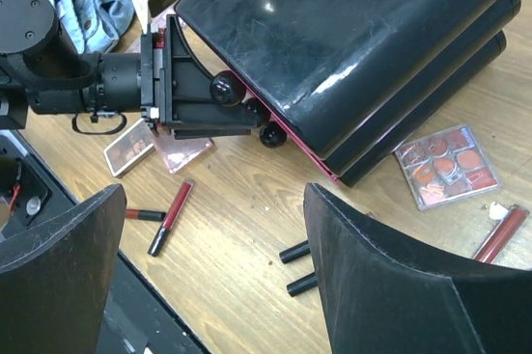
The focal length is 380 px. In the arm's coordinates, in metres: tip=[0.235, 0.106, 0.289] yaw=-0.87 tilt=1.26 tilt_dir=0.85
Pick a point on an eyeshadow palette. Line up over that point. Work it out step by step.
Eyeshadow palette: pixel (447, 163)
Going straight down, the gripper lands at: (342, 245)
Error right in the picture ≈ 0.108 m
Error up in the picture ≈ 0.070 m
Picture right, in the arm's axes = (cos(yaw), sin(yaw)) = (cos(-0.87), sin(-0.87)) = (0.645, -0.764)
Picture up, in the arm's axes = (-sin(yaw), cos(yaw)) = (0.764, 0.645)
Move = error right × picture right + error up × picture up = 0.108 × (0.645, -0.764) + 0.070 × (0.764, 0.645) = (0.123, -0.037) m
Target = tip + move = (0.235, 0.106) + (0.123, -0.037) = (0.358, 0.069) m
Length of the move = √(0.123² + (-0.037)²) = 0.128 m
Lined up to begin with (within 0.02 m)? 0.128 ≥ 0.02, so no
